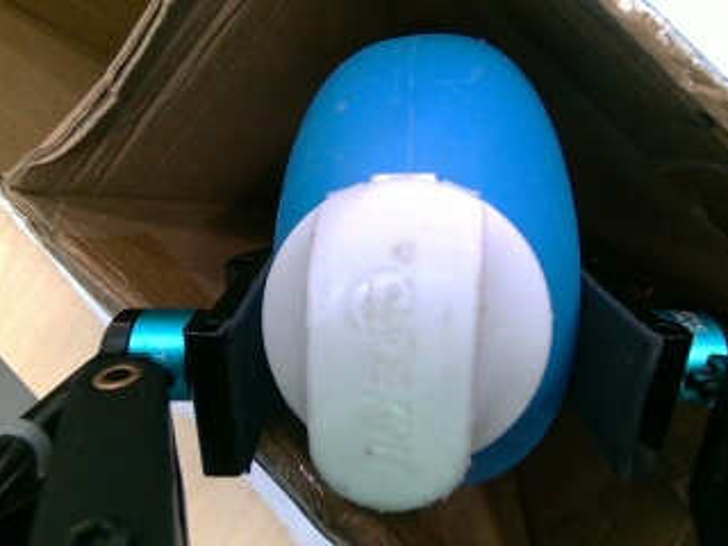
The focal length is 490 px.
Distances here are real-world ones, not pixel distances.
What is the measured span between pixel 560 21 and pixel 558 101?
0.028m

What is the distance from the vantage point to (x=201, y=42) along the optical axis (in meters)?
0.089

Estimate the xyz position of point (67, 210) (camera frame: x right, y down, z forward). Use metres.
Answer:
(-0.058, -0.012, 0.096)

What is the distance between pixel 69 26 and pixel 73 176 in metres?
0.134

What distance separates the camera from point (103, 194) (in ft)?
0.352

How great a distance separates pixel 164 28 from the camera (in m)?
0.080

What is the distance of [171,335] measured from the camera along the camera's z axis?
7.6 centimetres

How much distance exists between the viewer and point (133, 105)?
8.9 centimetres

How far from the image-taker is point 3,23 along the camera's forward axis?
15.0cm

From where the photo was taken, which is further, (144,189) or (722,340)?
(144,189)

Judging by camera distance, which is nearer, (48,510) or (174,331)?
(48,510)

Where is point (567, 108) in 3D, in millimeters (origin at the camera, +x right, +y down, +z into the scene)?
(45, -37, 108)

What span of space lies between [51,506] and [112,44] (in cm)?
21.3

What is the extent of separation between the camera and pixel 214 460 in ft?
0.252

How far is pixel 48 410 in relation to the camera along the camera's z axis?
0.068m

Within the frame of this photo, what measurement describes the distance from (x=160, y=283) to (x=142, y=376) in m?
0.044

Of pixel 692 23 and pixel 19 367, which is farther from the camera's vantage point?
pixel 19 367
